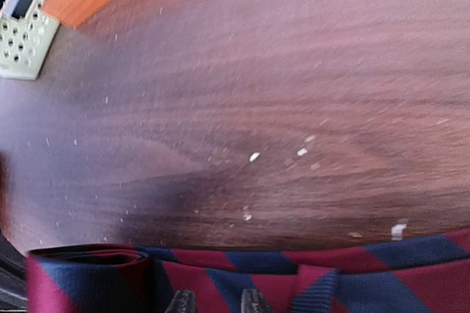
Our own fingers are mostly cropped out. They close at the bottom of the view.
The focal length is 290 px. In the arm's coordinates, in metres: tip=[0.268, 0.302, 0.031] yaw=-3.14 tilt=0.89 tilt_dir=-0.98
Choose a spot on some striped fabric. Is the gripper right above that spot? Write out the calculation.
Striped fabric: at (406, 295)
Spot straight below the gripper: (237, 295)
Error right in the picture ~ 0.063 m
Error up in the picture ~ -0.001 m
Picture right, in the arm's axes = (cos(yaw), sin(yaw)) = (cos(-3.14), sin(-3.14)) = (-1.000, -0.002)
Picture up, in the arm's axes = (-sin(yaw), cos(yaw)) = (0.002, -1.000)
Move = error right * picture right + error up * picture up = 0.063 * (-1.000, -0.002) + (-0.001) * (0.002, -1.000) = (-0.063, 0.001) m
Target = tip + move = (0.268, 0.302) + (-0.063, 0.001) = (0.205, 0.303) m
Distance to move = sqrt((-0.063)**2 + 0.001**2) = 0.063 m
Lined up (within 0.02 m)? 0.063 >= 0.02, so no
